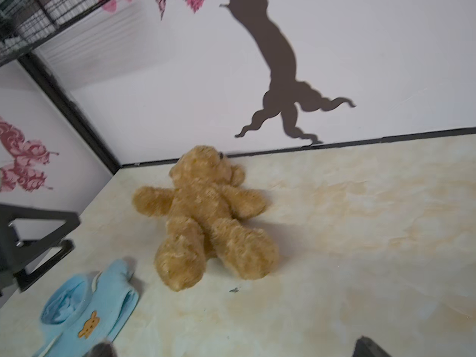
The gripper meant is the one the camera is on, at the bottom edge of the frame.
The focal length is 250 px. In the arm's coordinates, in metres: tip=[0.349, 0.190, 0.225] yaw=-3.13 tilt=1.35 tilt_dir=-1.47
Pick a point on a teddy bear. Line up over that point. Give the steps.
Teddy bear: pixel (206, 206)
Where the gripper would land: below the image
Error right in the image ≈ -0.088 m
Error up in the image ≈ 0.260 m
Image right, in the arm's axes = (cos(yaw), sin(yaw)) = (cos(-3.13), sin(-3.13)) = (-1.000, -0.012)
Image up, in the arm's axes = (-sin(yaw), cos(yaw)) = (0.012, -1.000)
Move = error right × image right + error up × image up = -0.088 × (-1.000, -0.012) + 0.260 × (0.012, -1.000) = (0.091, -0.259) m
New position = tip + move = (0.349, 0.190) + (0.091, -0.259) = (0.440, -0.069) m
Length of the move = √(0.091² + (-0.259)²) = 0.275 m
Lined up before moving (within 0.02 m)? 0.275 ≥ 0.02, so no
